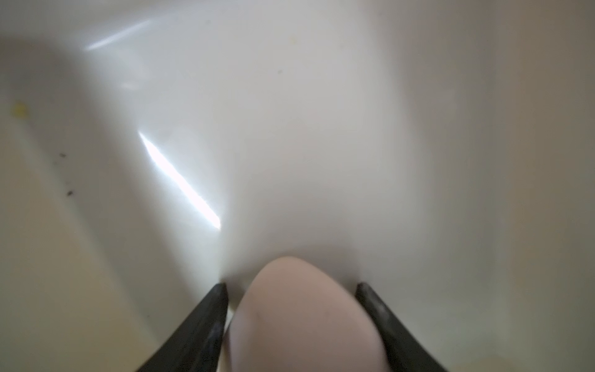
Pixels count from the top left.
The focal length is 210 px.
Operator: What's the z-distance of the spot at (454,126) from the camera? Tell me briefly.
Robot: The camera is 8.2 cm from the spot at (454,126).
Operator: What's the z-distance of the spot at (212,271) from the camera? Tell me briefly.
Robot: The camera is 9.5 cm from the spot at (212,271).
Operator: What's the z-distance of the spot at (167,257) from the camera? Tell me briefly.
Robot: The camera is 9.2 cm from the spot at (167,257).
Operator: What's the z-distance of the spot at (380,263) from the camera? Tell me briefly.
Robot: The camera is 9.9 cm from the spot at (380,263).
